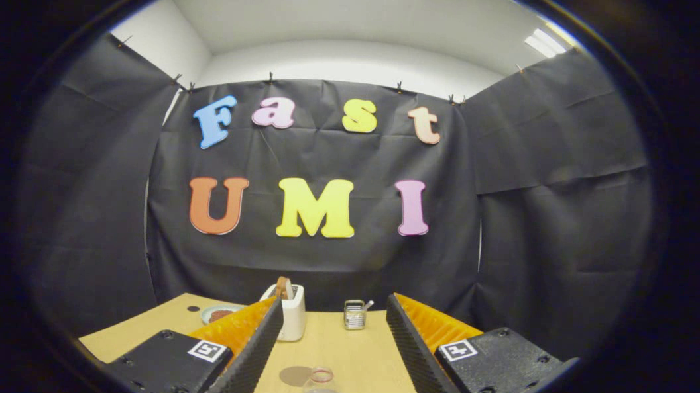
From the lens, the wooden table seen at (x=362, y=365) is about 36 centimeters away.
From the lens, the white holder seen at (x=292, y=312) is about 49 centimeters away.
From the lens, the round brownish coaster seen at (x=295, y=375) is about 30 centimeters away.
